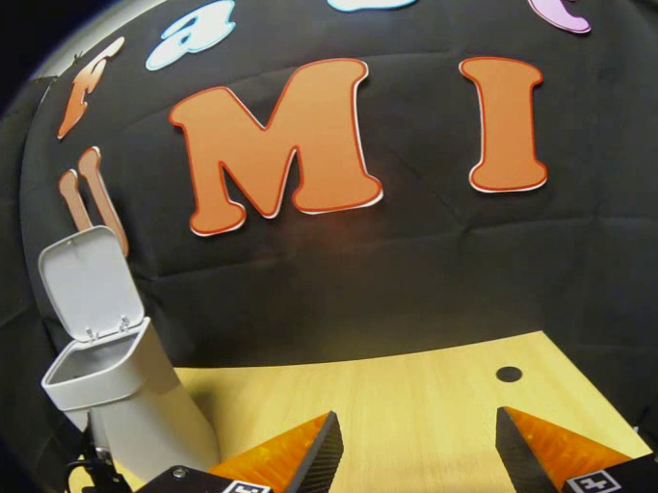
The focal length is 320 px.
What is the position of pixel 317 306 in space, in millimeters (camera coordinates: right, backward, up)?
(-26, -615, -137)

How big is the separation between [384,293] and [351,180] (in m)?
0.26

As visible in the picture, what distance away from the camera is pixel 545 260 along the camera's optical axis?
526 mm

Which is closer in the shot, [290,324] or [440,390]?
[440,390]

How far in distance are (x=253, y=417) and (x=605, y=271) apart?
86.3 cm

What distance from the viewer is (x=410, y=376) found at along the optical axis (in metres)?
0.57

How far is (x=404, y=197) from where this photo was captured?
0.51 m

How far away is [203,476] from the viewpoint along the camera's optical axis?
7.1cm

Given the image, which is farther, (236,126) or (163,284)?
(163,284)

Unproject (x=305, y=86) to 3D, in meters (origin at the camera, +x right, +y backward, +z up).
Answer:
(-0.057, -0.456, 0.306)

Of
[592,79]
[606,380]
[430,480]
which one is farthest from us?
[606,380]

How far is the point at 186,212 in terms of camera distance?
0.56 meters

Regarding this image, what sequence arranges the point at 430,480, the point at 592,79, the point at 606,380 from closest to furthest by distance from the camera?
the point at 430,480
the point at 592,79
the point at 606,380

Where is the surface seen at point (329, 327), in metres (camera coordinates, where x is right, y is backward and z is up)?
(-0.004, -0.634, -0.194)

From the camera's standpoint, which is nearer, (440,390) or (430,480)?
(430,480)

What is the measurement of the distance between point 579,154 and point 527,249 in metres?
0.26

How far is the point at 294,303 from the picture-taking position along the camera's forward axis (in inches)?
24.29

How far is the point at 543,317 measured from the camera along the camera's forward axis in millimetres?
575

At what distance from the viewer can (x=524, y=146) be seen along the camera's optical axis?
45.1cm

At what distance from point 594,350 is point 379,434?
0.64 meters

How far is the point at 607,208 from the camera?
453 mm

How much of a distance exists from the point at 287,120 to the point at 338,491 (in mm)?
665

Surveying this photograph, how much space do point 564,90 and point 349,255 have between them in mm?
572
